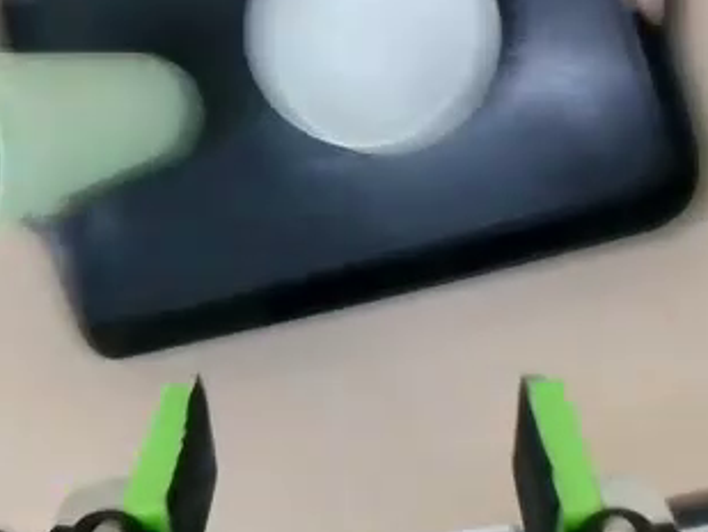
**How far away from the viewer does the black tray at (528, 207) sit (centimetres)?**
Roughly 42.0 centimetres

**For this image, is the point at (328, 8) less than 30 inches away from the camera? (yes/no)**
Yes

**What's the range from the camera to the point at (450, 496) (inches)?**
Roughly 19.1 inches

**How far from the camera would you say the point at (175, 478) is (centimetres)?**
Roughly 11.9 centimetres

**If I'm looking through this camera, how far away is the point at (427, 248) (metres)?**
Roughly 0.446 metres

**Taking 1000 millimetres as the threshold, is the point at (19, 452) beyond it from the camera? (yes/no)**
No

